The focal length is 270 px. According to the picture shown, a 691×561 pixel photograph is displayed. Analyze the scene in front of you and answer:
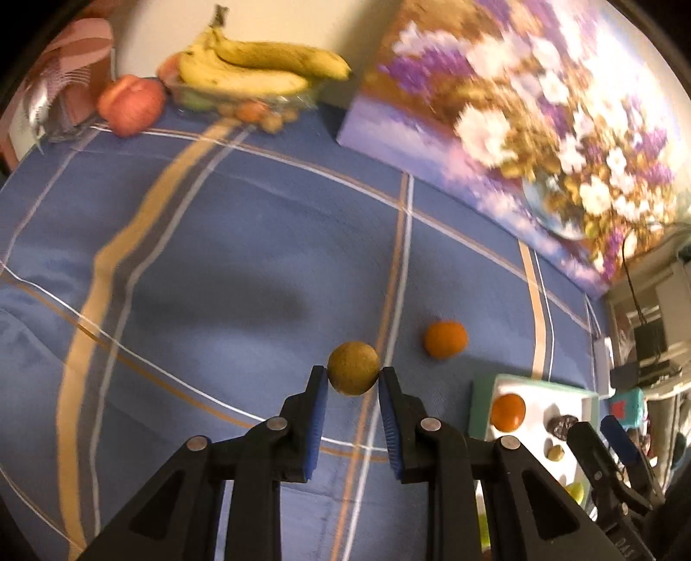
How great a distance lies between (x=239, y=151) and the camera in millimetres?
220

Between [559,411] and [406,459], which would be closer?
[406,459]

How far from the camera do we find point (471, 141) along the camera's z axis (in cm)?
23.7

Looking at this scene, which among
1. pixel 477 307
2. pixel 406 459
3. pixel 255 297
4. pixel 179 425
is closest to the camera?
pixel 406 459

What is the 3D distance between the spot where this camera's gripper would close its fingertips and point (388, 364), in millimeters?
74

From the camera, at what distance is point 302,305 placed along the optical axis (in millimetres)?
190

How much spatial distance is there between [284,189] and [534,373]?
1.090ft

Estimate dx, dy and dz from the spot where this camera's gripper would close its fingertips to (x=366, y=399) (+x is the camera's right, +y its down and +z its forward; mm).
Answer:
(13, 35, 53)

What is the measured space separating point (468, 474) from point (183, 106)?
40.0 centimetres

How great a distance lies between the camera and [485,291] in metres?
0.258

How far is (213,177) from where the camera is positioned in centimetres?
20.0

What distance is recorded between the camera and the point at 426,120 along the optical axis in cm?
22.9

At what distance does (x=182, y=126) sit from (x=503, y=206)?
41.5 cm

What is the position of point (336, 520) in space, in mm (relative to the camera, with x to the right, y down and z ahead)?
(-9, 156, 144)

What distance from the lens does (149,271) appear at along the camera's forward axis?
15.7 centimetres

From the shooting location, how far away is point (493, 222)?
12.47 inches

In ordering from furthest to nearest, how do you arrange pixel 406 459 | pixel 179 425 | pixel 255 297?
pixel 255 297 → pixel 179 425 → pixel 406 459

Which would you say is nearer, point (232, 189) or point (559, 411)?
point (232, 189)

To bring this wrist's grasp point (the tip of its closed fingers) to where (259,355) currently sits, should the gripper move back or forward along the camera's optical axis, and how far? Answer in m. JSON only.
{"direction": "forward", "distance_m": 0.038}

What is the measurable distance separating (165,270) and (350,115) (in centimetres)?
24.0

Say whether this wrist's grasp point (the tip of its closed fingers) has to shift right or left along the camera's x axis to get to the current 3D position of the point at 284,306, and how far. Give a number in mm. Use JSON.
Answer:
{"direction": "left", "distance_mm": 46}

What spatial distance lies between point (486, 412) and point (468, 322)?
89mm

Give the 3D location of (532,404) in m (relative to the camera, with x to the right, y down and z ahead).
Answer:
(0.208, 0.115, 0.234)

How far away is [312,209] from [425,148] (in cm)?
15.6

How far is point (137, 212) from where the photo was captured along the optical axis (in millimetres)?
165

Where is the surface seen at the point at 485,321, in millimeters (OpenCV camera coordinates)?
(137, 18, 243)

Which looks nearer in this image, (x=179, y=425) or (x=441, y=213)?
(x=179, y=425)
